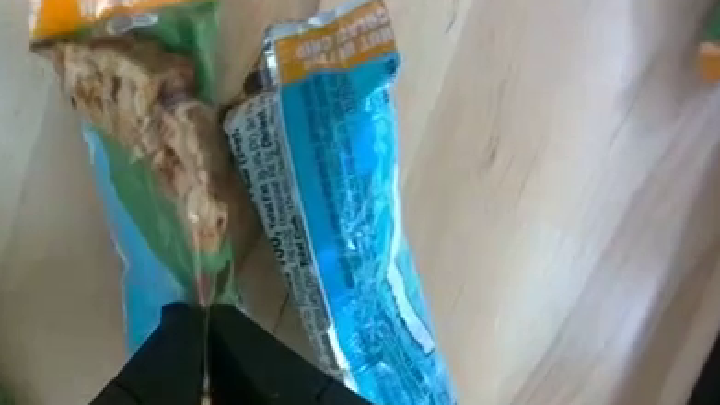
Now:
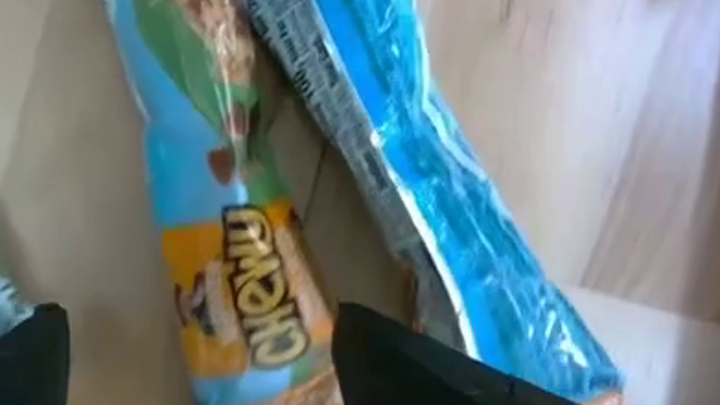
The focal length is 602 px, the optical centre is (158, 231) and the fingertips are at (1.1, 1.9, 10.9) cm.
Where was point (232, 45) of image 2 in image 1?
[205, 209]
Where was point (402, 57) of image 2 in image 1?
[372, 247]
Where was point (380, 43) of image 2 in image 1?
[352, 236]
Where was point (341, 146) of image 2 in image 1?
[302, 318]
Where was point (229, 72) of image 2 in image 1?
[200, 238]
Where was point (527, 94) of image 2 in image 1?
[494, 238]
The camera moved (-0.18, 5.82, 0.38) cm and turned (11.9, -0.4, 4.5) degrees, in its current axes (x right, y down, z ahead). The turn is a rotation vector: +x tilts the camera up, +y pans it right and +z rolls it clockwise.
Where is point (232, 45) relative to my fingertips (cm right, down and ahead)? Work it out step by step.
In image 1: (205, 209)
Lens distortion: small
Corrected for the turn = (205, 209) rotated by (-11.9, 0.4, -4.5) degrees = (213, 331)
Parallax in y = 331 − 45 = 286 px
Pixels from centre = 331 − 231 = 100 px
Depth = (focal length × move down − pixels from centre × move ahead) ÷ parallax = (602 × 5.82 − 100 × 0.38) ÷ 286 = (3503.64 − 38) ÷ 286 = 3465.64 ÷ 286 = 12.1 cm
Right of the camera = (x − centre x) × depth ÷ focal length = (232 − 158) × 12.1 ÷ 602 = 1.5 cm
Down from the camera = (y − centre y) × depth ÷ focal length = (45 − 231) × 12.1 ÷ 602 = -3.7 cm
From the fingertips = (right, down, depth) − fingertips = (1.5, -3.7, 12.1) − (1.1, 1.9, 10.9) = (0.4, -5.6, 1.2) cm
Is that point where the fingertips would close? no
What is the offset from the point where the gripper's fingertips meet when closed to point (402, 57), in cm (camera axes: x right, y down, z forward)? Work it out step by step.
In image 1: (372, 247)
Lens distortion: small
Corrected for the turn = (372, 247) rotated by (-11.9, 0.4, -4.5) degrees = (388, 357)
Parallax in y = 357 − 57 = 300 px
Pixels from centre = 357 − 231 = 126 px
Depth = (focal length × move down − pixels from centre × move ahead) ÷ parallax = (602 × 5.82 − 126 × 0.38) ÷ 300 = (3503.64 − 47.88) ÷ 300 = 3455.76 ÷ 300 = 11.5 cm
Right of the camera = (x − centre x) × depth ÷ focal length = (402 − 158) × 11.5 ÷ 602 = 4.7 cm
Down from the camera = (y − centre y) × depth ÷ focal length = (57 − 231) × 11.5 ÷ 602 = -3.3 cm
From the fingertips = (right, down, depth) − fingertips = (4.7, -3.3, 11.5) − (1.1, 1.9, 10.9) = (3.6, -5.2, 0.6) cm
Is that point where the fingertips would close? no
